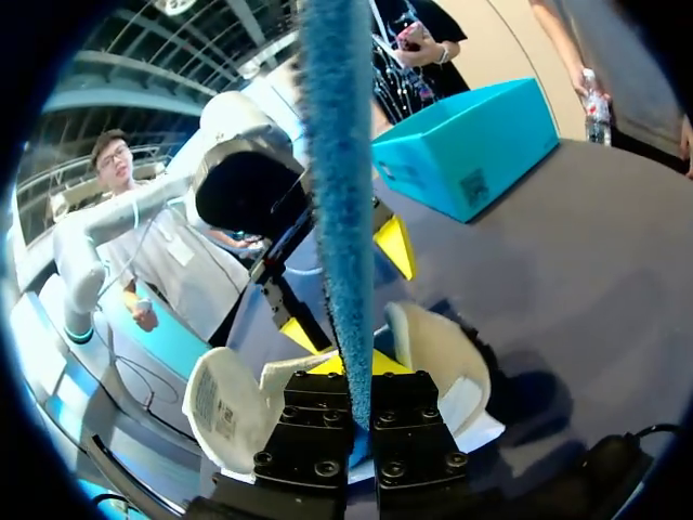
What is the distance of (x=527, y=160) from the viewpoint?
0.896 ft

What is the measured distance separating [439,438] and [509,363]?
0.443 ft

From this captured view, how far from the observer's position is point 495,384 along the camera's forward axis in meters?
0.14

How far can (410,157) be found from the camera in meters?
0.31

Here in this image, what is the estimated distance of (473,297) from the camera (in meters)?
0.21

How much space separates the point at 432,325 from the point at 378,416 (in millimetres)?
51

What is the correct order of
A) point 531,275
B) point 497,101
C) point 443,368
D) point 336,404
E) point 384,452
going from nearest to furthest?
point 384,452 → point 336,404 → point 443,368 → point 531,275 → point 497,101

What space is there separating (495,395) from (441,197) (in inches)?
10.87

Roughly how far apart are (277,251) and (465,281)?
19.7 cm

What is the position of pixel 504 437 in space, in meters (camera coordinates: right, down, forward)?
(0.101, 0.122, 0.104)

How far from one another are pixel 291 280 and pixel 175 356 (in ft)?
7.25

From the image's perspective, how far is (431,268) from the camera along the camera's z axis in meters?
0.29

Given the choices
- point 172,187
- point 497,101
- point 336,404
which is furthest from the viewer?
point 172,187

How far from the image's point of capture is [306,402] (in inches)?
2.71

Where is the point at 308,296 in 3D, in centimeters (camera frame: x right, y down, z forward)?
(-10.9, 6.1, 45.2)

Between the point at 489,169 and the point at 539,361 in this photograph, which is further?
the point at 489,169

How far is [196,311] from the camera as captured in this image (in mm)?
668

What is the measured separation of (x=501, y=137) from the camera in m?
0.25

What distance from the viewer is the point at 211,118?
0.644 ft

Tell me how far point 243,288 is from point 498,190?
90.3 centimetres

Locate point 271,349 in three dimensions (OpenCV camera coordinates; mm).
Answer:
(-171, 157, 388)

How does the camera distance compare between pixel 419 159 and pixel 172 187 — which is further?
pixel 172 187
